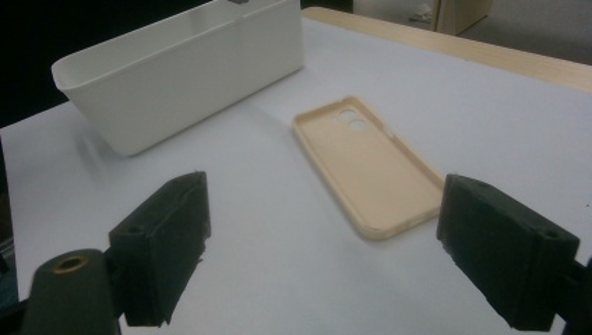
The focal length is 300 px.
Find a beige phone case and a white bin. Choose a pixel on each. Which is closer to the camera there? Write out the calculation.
Beige phone case: at (370, 164), depth: about 27.2 cm
White bin: at (173, 71), depth: about 30.7 cm
Compare the depths: 27.2 < 30.7
Closer: beige phone case
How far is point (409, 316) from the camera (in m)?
0.182
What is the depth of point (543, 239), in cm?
6.0
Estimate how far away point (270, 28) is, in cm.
34.8
